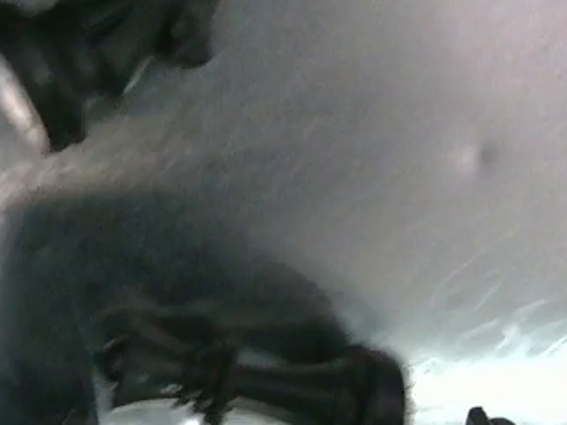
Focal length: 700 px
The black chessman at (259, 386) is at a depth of 9.4 centimetres.
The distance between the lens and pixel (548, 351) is 12.2 centimetres.
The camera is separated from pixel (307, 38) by 9.8 centimetres.
